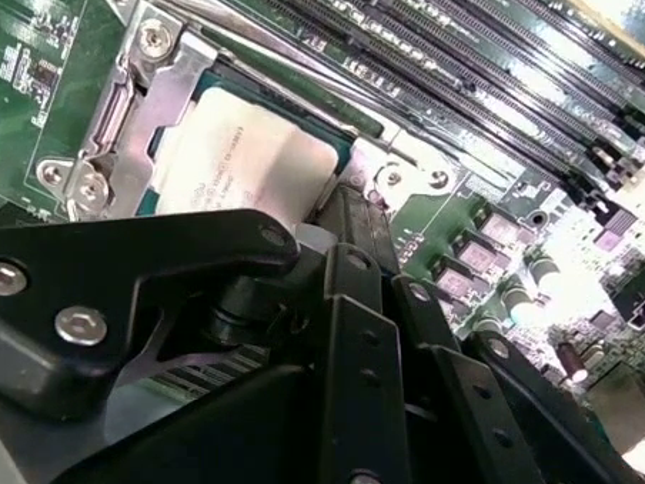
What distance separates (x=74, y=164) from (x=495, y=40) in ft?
0.38

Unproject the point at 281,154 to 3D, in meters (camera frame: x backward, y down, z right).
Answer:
(-0.148, -0.023, -0.011)

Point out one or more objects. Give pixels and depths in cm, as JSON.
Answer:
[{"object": "cpu", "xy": [243, 156], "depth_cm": 14.8}]

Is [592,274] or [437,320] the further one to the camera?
[592,274]

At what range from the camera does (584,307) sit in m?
0.18

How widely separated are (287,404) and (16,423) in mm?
34

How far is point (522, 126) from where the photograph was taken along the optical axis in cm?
14.8

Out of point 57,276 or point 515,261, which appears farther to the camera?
point 515,261

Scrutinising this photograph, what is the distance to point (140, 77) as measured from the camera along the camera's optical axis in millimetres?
143

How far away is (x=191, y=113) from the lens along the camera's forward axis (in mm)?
144

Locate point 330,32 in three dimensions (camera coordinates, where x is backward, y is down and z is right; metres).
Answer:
(-0.138, -0.051, 0.002)

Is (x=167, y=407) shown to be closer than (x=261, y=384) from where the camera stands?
No

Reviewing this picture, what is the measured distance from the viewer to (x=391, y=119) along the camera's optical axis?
0.488ft

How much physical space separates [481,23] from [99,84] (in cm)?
9.8

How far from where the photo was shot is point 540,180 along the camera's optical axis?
0.516 ft

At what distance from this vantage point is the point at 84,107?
0.15 metres

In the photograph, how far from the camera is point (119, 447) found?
0.06 meters
